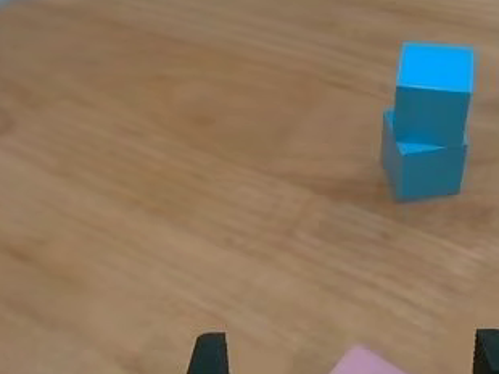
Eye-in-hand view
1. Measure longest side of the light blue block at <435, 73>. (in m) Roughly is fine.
0.04 metres.
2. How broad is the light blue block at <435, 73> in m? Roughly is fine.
0.03 metres.
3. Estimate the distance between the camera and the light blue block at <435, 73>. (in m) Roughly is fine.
0.25 metres.
